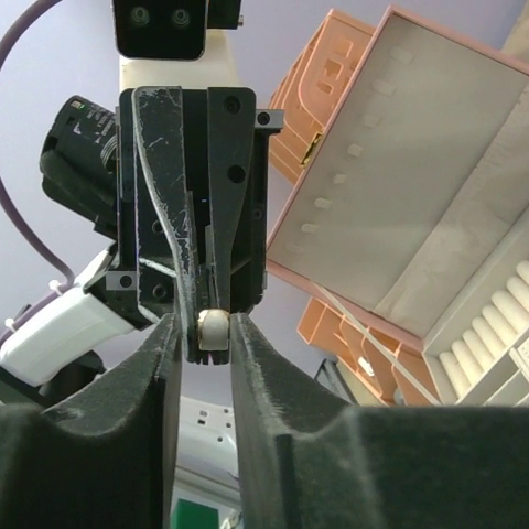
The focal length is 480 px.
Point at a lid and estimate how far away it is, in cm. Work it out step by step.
Location: (453, 135)
Opposite edges: (365, 309), (498, 54)
Size in pixels = sqrt((498 - 365)^2 + (309 - 54)^2) = 288 px
Real size: about 22.3 cm
Distance = focal length * real size / size in pixels = 480 * 22.3 / 288 = 37.2 cm
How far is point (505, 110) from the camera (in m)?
0.347
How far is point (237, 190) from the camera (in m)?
0.196
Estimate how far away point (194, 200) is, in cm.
19.6
